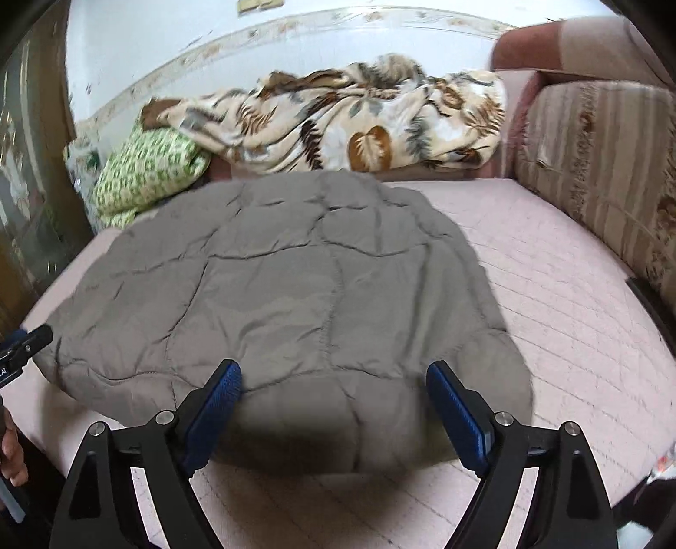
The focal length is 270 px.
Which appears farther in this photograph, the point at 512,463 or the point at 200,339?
the point at 200,339

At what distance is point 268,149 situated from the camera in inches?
23.44

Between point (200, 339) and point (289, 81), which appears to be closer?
point (200, 339)

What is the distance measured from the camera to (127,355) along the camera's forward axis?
5.11 inches

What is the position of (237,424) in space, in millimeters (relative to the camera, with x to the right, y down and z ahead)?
(-51, 76, 113)

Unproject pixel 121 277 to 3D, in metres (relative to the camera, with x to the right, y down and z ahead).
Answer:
(-0.197, 0.000, 0.185)

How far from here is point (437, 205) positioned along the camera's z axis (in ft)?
1.50

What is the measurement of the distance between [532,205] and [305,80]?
2.191 feet

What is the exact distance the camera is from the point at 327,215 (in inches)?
8.47

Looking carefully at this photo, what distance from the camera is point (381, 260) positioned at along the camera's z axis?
18.2 centimetres

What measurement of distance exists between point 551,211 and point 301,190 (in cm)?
51.7

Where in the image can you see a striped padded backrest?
[608,172]

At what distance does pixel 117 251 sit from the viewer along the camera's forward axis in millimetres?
230

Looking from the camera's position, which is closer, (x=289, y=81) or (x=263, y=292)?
(x=263, y=292)

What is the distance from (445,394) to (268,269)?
0.418ft

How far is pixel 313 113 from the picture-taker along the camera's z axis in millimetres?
585

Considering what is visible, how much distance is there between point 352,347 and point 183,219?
0.729 feet

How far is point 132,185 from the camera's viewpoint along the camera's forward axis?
0.59 m
